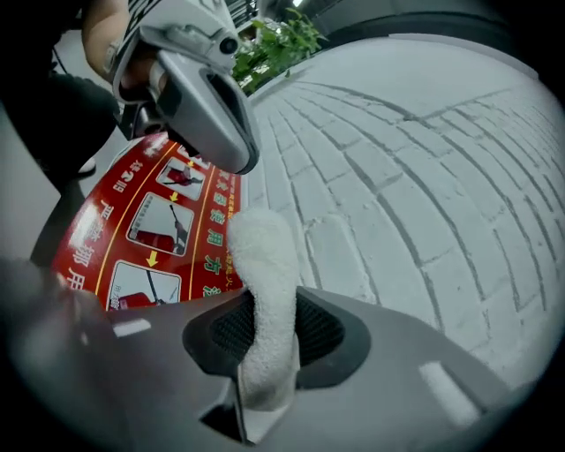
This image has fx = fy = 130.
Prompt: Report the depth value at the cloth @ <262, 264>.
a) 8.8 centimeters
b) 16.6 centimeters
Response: a) 8.8 centimeters

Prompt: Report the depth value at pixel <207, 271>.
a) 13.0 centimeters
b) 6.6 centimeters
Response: a) 13.0 centimeters

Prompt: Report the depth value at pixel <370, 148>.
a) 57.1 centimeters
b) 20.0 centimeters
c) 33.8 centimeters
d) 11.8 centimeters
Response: b) 20.0 centimeters

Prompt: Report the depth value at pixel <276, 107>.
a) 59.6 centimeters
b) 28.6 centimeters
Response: a) 59.6 centimeters

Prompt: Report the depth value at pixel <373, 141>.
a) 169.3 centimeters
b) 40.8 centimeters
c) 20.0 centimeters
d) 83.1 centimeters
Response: c) 20.0 centimeters

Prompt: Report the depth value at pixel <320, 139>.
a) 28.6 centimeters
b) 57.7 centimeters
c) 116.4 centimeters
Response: a) 28.6 centimeters

